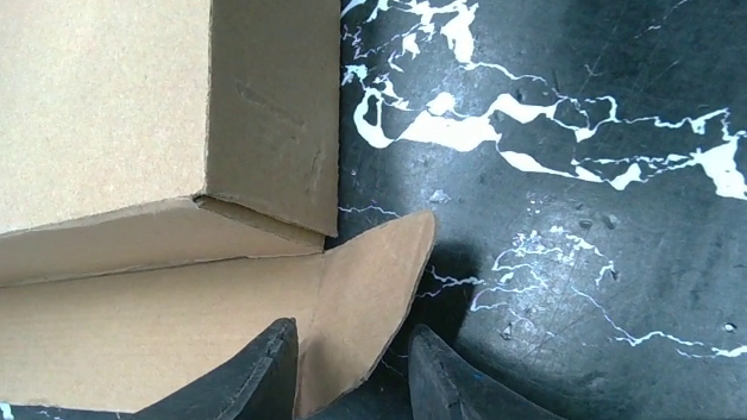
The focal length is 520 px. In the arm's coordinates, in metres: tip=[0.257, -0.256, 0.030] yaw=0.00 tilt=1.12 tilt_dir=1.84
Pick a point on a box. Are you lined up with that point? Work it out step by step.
Box: pixel (100, 116)
Spot straight below the gripper: (351, 331)
Gap right in the image ≈ -0.053 m
Gap up in the image ≈ 0.059 m
Image right, in the arm's axes = (cos(yaw), sin(yaw)) = (cos(0.00), sin(0.00)) = (1.000, 0.000)
Image up, in the arm's axes = (-sin(yaw), cos(yaw)) = (0.000, 1.000)
Move = gap right · image right + gap up · image up = -0.053 · (1.000, 0.000) + 0.059 · (0.000, 1.000) = (-0.053, 0.059) m
Goal = tip + move = (0.257, -0.256) + (-0.053, 0.059) = (0.204, -0.197) m
Length of the move = √((-0.053)² + 0.059²) = 0.079 m
Lined up (within 0.02 m)? 0.079 ≥ 0.02, so no
